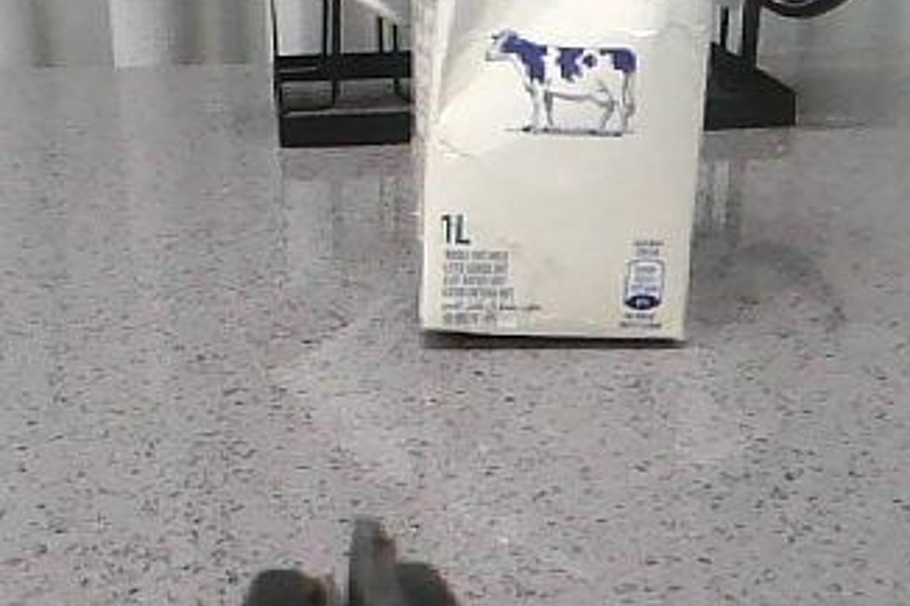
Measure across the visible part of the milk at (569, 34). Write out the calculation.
Physical span ≈ 7.4 cm
Endpoints: (416, 27), (706, 41)
Apparent span = √((706 - 416)² + (41 - 27)²) = 290 px
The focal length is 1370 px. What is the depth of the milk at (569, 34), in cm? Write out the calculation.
Distance from the camera = focal length · physical span / apparent span = 1370 · 7.4 / 290 = 35.0 cm
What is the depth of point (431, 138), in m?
0.360
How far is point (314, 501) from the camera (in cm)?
31.0
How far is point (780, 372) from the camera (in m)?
0.365
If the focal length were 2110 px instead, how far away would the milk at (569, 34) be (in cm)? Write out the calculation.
Distance from the camera = focal length · physical span / apparent span = 2110 · 7.4 / 290 = 53.8 cm
